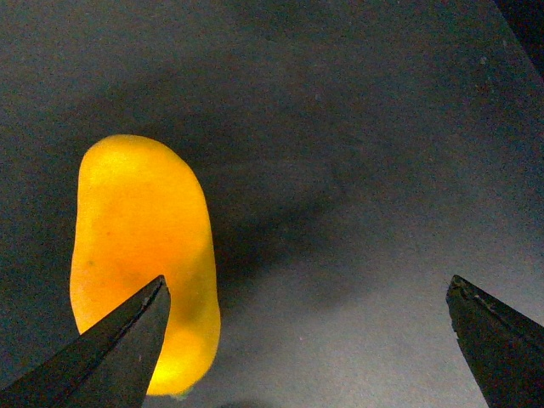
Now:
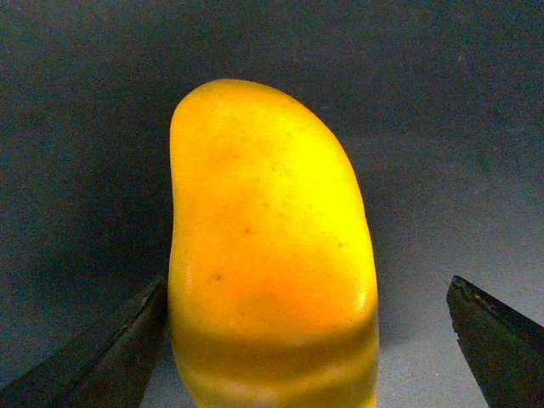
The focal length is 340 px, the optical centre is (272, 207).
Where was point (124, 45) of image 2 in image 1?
[59, 110]
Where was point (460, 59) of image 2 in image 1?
[314, 95]
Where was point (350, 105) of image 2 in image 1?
[228, 139]
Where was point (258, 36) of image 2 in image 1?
[157, 94]
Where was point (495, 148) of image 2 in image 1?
[345, 161]
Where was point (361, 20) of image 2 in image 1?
[236, 74]
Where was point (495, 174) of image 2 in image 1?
[346, 181]
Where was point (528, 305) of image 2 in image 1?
[375, 282]
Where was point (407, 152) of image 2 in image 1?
[273, 170]
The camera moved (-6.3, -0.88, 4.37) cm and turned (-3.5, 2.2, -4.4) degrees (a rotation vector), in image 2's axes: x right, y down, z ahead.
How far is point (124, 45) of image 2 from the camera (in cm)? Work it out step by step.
Same point in image 1: (59, 110)
Lens distortion: small
Corrected for the turn = (59, 110) rotated by (3.5, -2.2, 4.4) degrees = (45, 67)
Parallax in x = 45 - 124 = -79 px
Pixels from centre = 45 - 272 = -227 px
Depth = (focal length * move right - pixels from centre * move ahead) / parallax = (340 * (-6.3) - (-227) * 4.37) / (-79) = (-2142 - (-991.99)) / (-79) = -1150.01 / (-79) = 14.6 cm
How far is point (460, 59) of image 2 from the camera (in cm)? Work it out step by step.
Same point in image 1: (314, 95)
Lens distortion: small
Corrected for the turn = (314, 95) rotated by (3.5, -2.2, 4.4) degrees = (311, 75)
Parallax in x = 311 - 460 = -149 px
Pixels from centre = 311 - 272 = 39 px
Depth = (focal length * move right - pixels from centre * move ahead) / parallax = (340 * (-6.3) - 39 * 4.37) / (-149) = (-2142 - 170.43) / (-149) = -2312.43 / (-149) = 15.5 cm
